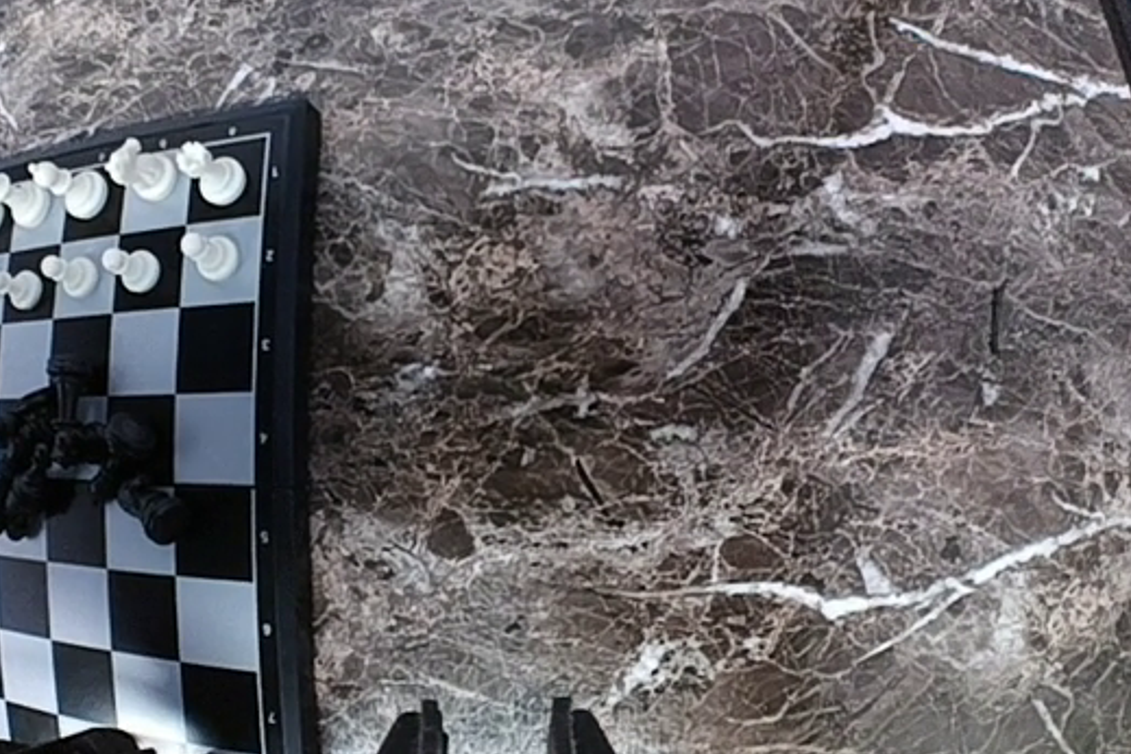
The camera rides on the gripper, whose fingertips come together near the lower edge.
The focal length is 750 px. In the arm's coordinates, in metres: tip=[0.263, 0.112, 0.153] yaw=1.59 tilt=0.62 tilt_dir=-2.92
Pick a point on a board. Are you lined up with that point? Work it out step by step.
Board: at (229, 558)
Going straight down, the gripper lands at: (559, 595)
Error right in the picture ~ -0.110 m
Error up in the picture ~ 0.010 m
Picture right, in the arm's axes = (cos(yaw), sin(yaw)) = (cos(1.59), sin(1.59)) = (-0.019, 1.000)
Picture up, in the arm's axes = (-sin(yaw), cos(yaw)) = (-1.000, -0.019)
Move = error right * picture right + error up * picture up = -0.110 * (-0.019, 1.000) + 0.010 * (-1.000, -0.019) = (-0.008, -0.110) m
Target = tip + move = (0.263, 0.112) + (-0.008, -0.110) = (0.255, 0.002) m
Length of the move = sqrt((-0.008)**2 + (-0.110)**2) = 0.110 m
Lined up (within 0.02 m)? 0.110 >= 0.02, so no
